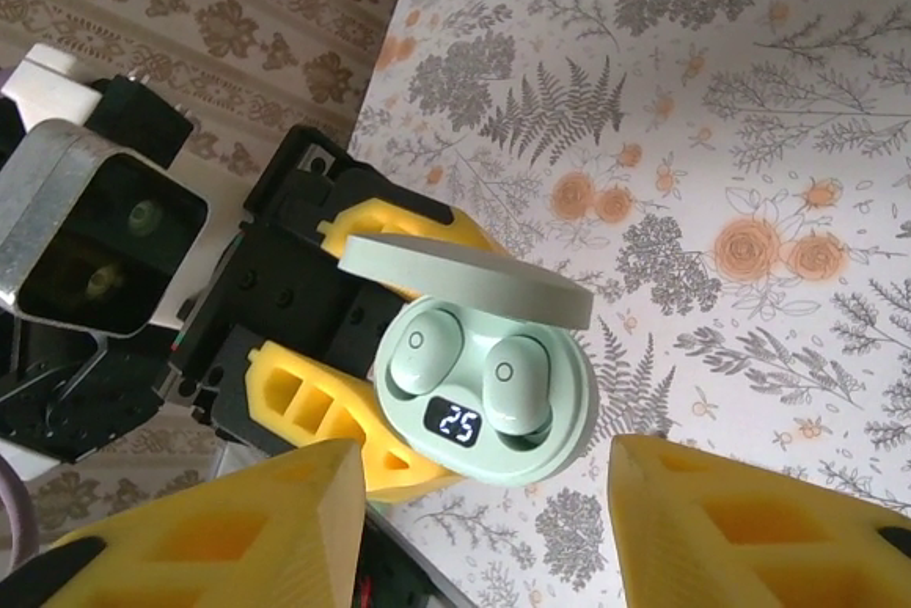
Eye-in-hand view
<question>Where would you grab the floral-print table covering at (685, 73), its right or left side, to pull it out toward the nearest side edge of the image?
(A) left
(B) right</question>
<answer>B</answer>
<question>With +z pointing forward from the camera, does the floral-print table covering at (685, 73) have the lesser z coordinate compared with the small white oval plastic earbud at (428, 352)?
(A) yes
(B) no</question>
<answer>B</answer>
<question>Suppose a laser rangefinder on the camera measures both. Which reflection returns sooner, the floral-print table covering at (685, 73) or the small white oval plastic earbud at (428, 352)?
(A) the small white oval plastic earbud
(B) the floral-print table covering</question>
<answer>A</answer>
